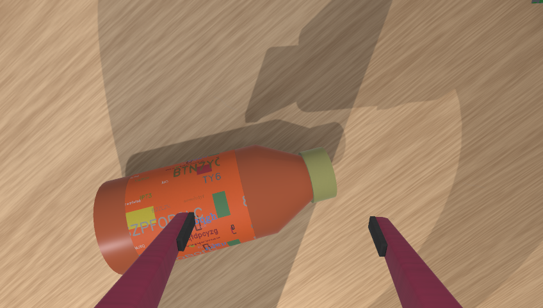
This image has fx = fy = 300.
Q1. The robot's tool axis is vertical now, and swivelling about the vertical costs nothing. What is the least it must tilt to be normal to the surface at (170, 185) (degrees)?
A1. Approximately 63°.

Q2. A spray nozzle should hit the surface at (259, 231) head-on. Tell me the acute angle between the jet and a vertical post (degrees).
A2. Approximately 22°.

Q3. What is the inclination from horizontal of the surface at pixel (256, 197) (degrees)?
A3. Approximately 24°.

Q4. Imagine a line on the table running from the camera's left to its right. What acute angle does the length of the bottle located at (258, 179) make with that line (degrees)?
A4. Approximately 11°.

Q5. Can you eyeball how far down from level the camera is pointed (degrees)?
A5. Approximately 64°.

